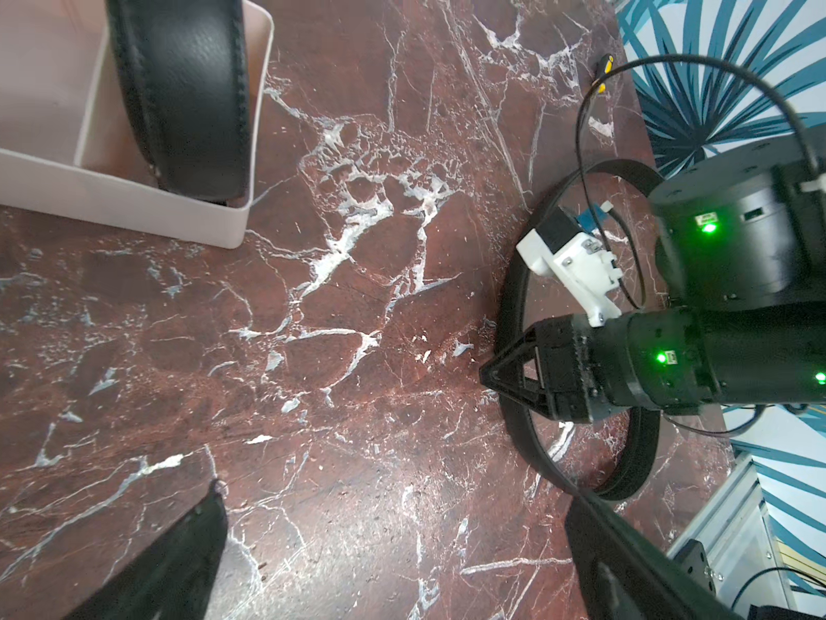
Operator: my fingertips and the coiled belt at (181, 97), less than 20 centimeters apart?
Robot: yep
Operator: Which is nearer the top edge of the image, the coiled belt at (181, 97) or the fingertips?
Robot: The coiled belt at (181, 97) is nearer the top of the image than the fingertips.
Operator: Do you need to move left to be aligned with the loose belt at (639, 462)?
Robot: nope
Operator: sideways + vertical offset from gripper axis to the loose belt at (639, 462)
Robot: It's 11.2 inches right and 9.7 inches down.
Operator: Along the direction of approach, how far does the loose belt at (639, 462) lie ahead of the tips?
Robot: 8.9 inches more.
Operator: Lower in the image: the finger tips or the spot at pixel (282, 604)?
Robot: In the image, the spot at pixel (282, 604) appears lower than the finger tips.
